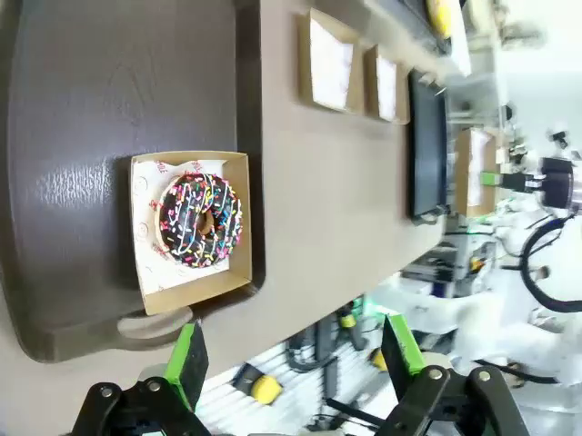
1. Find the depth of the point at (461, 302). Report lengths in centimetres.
Approximately 89.2 centimetres.
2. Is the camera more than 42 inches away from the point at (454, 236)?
Yes.
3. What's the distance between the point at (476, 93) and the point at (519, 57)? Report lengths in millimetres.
Approximately 821 millimetres.
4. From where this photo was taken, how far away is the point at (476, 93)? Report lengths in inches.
Approximately 127.5 inches.
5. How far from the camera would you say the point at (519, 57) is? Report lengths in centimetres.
Approximately 293.6 centimetres.
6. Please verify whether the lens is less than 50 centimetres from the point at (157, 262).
Yes.
